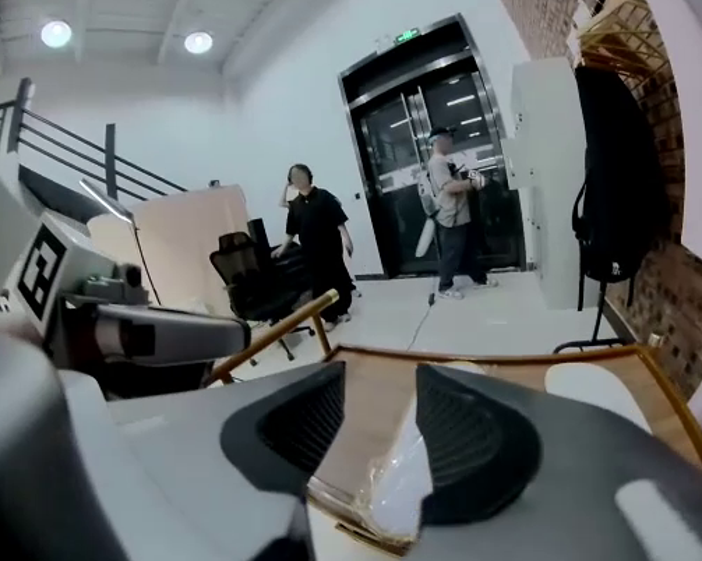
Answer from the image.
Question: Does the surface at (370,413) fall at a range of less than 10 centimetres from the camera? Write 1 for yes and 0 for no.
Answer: 0

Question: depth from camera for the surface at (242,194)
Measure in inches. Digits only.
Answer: 98.9

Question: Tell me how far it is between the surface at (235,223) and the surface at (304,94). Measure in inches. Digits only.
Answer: 98.1

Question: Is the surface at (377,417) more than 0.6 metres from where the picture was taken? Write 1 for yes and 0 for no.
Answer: 0

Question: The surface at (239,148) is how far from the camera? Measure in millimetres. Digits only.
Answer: 4234

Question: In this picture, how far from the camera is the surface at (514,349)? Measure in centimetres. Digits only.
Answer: 108.9

